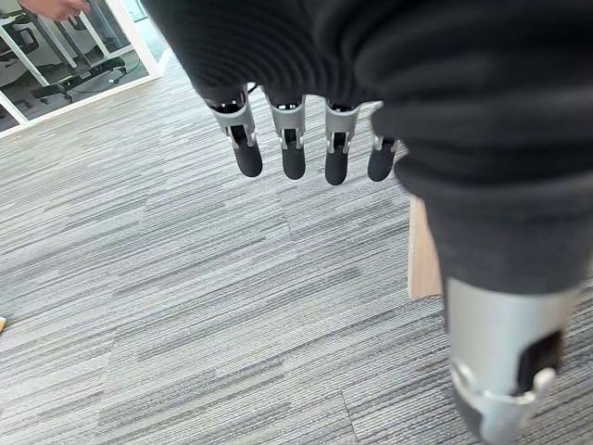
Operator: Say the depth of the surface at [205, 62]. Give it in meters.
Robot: ~0.076 meters.
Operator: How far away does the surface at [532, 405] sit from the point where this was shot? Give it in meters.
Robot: ~0.069 meters.
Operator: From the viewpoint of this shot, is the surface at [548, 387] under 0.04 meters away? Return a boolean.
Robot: False
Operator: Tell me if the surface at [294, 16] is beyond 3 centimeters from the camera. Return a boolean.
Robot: True
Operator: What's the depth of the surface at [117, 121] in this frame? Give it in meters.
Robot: ~1.244 meters.
